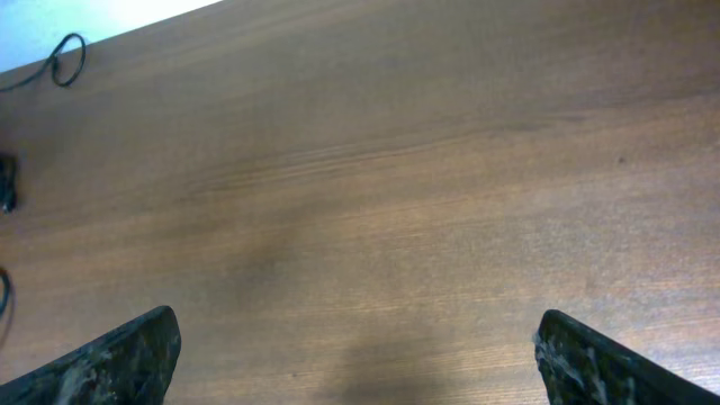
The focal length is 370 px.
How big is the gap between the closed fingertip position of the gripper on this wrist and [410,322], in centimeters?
29.4

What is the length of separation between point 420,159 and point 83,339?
0.49 m

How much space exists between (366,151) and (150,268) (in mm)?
326

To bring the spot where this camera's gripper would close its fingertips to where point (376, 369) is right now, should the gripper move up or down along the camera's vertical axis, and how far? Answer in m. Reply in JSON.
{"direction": "down", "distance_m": 0.132}

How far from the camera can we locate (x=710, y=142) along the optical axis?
0.36 metres

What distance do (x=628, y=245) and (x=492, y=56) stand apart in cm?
27.6

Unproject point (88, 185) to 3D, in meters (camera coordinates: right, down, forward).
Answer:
(-0.433, -0.026, 0.583)

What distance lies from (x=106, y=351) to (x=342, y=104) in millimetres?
469

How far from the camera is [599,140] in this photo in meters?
0.39

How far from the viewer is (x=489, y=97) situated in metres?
0.45

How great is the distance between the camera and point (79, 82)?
71.0 cm

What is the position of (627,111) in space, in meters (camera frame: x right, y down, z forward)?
(0.295, -0.097, 0.395)

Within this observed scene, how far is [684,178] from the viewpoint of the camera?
1.160 feet

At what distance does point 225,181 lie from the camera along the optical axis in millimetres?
508

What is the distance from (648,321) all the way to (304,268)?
1.100 feet

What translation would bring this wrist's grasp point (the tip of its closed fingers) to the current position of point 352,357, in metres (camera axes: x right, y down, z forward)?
(-0.004, 0.124, 0.276)

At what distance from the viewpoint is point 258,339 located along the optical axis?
40.4cm

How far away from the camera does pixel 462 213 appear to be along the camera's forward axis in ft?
1.31

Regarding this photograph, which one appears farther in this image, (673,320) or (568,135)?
(568,135)

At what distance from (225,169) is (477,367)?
1.317ft

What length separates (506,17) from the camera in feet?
1.61

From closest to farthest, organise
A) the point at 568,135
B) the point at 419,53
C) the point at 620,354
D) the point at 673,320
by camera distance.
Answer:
1. the point at 620,354
2. the point at 673,320
3. the point at 568,135
4. the point at 419,53

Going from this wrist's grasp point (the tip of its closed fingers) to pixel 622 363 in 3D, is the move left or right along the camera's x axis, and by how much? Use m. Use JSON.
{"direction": "right", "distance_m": 0.049}

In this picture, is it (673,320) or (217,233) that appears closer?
(673,320)

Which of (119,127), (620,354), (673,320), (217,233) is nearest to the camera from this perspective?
(620,354)

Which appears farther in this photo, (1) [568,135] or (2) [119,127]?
(2) [119,127]

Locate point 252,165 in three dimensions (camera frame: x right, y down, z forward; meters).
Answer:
(-0.144, -0.049, 0.506)
